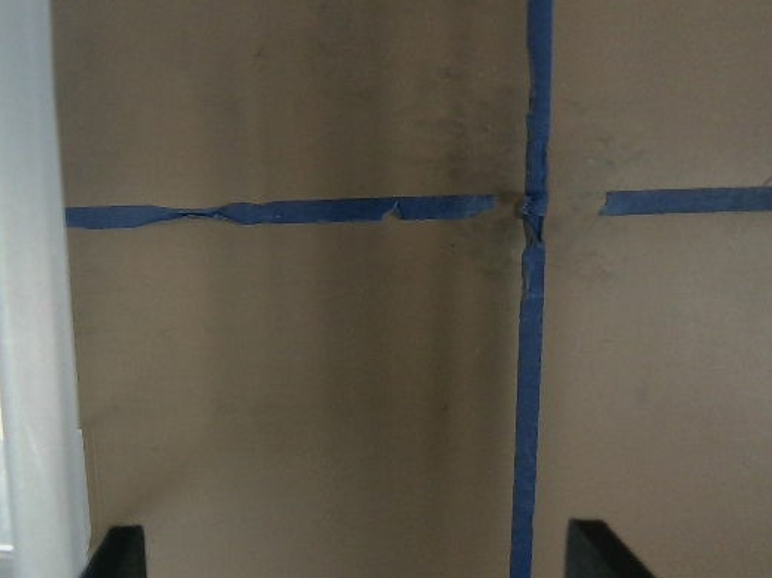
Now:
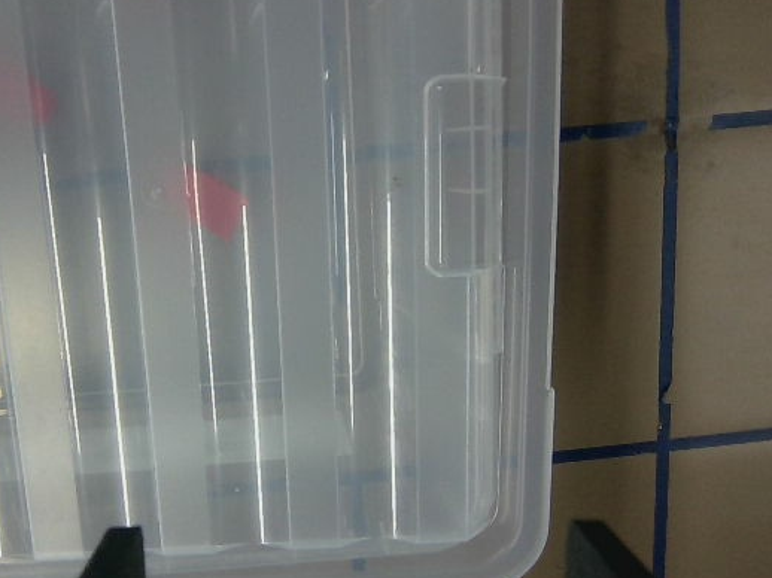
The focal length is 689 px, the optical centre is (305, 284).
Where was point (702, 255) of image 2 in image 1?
[584, 411]
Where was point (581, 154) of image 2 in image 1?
[386, 241]
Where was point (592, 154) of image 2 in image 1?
[403, 242]
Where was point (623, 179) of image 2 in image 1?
[454, 285]
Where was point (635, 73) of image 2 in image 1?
[475, 118]
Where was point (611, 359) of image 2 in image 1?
[434, 555]
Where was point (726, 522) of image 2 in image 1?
out of view
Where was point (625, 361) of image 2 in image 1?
[455, 559]
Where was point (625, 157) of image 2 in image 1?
[456, 250]
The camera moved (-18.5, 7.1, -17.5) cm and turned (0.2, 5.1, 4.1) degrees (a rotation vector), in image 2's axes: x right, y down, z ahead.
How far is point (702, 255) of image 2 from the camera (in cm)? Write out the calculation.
Same point in image 1: (584, 411)
Lens distortion: small
Without the rotation = (584, 411) rotated by (-0.2, -5.1, -4.1) degrees = (523, 392)
Parallax in x = 523 - 702 = -179 px
Pixels from centre = 523 - 305 = 218 px
Depth = (focal length · move right - pixels from centre · move ahead) / parallax = (689 · (-18.5) - 218 · (-17.5)) / (-179) = (-12746.5 - (-3815)) / (-179) = -8931.5 / (-179) = 49.9 cm
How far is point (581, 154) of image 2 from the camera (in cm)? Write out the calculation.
Same point in image 1: (386, 241)
Lens distortion: small
Without the rotation = (386, 241) rotated by (-0.2, -5.1, -4.1) degrees = (321, 240)
Parallax in x = 321 - 581 = -260 px
Pixels from centre = 321 - 305 = 16 px
Depth = (focal length · move right - pixels from centre · move ahead) / parallax = (689 · (-18.5) - 16 · (-17.5)) / (-260) = (-12746.5 - (-280)) / (-260) = -12466.5 / (-260) = 47.9 cm
